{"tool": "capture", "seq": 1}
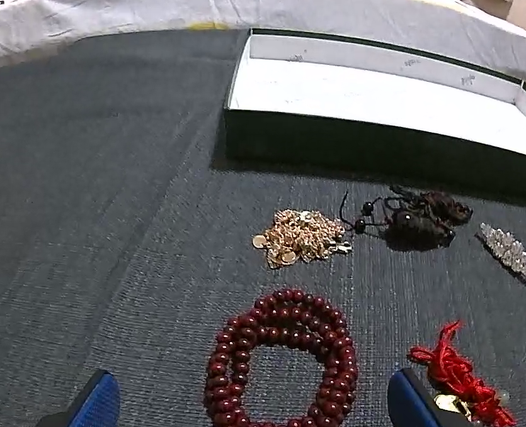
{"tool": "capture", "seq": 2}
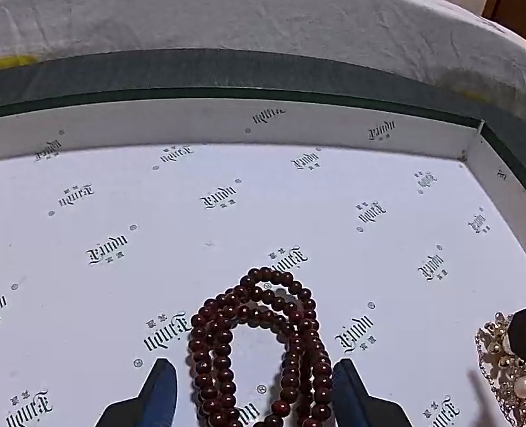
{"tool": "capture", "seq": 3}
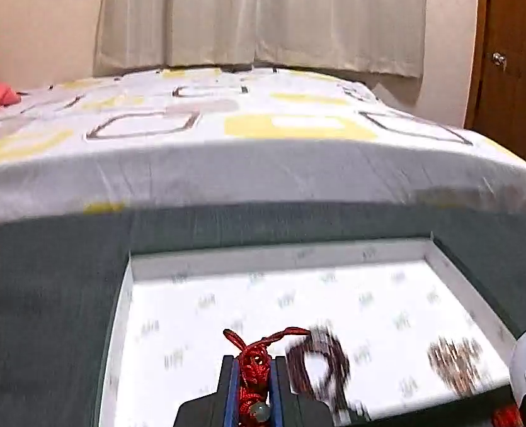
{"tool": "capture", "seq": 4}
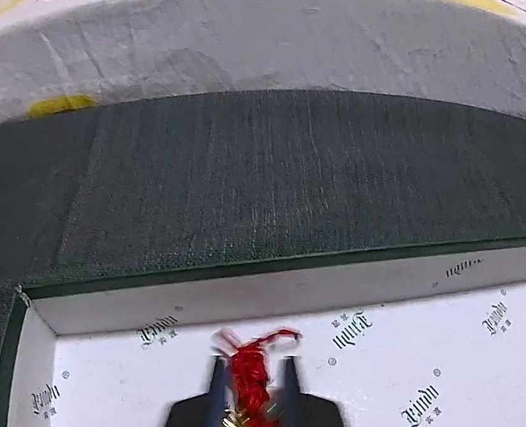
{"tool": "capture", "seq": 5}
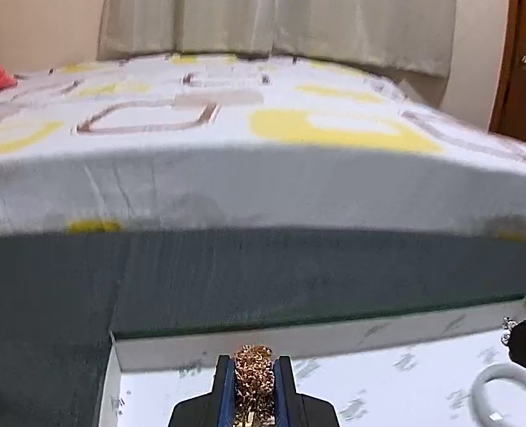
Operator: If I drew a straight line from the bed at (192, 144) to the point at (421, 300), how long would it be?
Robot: The vector from the bed at (192, 144) to the point at (421, 300) has a length of 30.6 centimetres.
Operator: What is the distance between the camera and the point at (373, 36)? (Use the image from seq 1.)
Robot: The point at (373, 36) lies at roughly 57.1 centimetres from the camera.
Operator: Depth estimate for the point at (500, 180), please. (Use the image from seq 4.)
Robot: From the lens, the point at (500, 180) is about 24.4 centimetres away.
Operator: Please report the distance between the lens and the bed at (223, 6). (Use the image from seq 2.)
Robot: Along the camera's viewing axis, the bed at (223, 6) is 37.5 centimetres out.
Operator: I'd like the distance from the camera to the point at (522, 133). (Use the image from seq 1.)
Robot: In camera coordinates, the point at (522, 133) has a depth of 33.2 centimetres.
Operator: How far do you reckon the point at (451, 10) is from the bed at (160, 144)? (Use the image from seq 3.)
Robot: Between the point at (451, 10) and the bed at (160, 144), the distance is 203.1 centimetres.
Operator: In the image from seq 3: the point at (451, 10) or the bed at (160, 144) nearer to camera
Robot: Of the bed at (160, 144) and the point at (451, 10), the one nearer the lens is the bed at (160, 144).
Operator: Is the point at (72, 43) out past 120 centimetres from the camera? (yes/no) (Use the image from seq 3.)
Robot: yes
